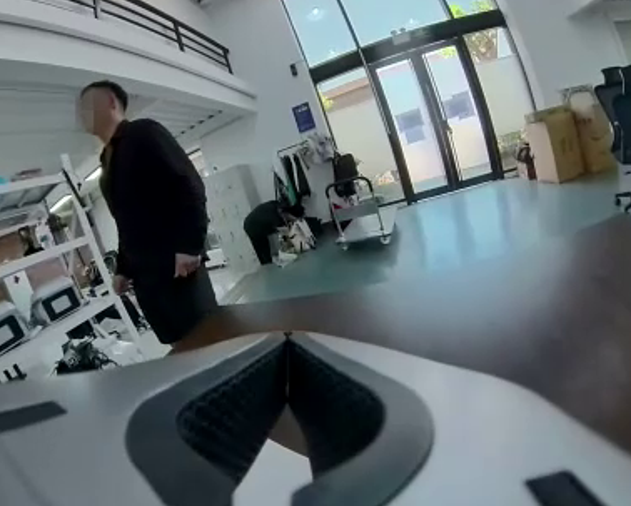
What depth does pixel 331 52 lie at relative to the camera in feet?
10.972

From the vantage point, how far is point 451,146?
3.645 meters

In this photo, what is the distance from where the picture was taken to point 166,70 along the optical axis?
181.8cm

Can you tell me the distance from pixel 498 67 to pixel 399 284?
4.727 meters

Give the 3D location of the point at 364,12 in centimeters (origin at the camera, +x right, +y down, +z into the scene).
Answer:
(93.3, -385.9, 299.7)

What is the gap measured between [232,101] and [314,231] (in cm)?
235.3

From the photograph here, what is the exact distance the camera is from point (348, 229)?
332.3 cm

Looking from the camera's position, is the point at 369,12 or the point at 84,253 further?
the point at 84,253

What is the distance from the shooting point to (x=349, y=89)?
140.15 inches

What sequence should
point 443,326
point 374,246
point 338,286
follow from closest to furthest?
point 443,326, point 338,286, point 374,246

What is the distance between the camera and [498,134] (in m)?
3.414

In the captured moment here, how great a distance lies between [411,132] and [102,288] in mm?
5626

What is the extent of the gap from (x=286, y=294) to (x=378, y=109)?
3192 mm

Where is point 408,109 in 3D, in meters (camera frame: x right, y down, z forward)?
(1.549, -2.243, 3.553)

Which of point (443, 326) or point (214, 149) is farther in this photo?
point (214, 149)

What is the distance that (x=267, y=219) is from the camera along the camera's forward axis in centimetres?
365.0

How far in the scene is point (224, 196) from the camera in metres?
3.962

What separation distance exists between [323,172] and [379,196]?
3.494ft

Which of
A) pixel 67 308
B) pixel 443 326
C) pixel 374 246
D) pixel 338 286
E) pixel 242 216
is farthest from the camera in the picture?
pixel 242 216

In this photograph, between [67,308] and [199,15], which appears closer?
[67,308]

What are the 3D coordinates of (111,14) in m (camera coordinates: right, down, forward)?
(-1.987, -2.273, 1.300)

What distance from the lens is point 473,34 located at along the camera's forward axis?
2.838m

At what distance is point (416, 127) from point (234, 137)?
309.8 centimetres
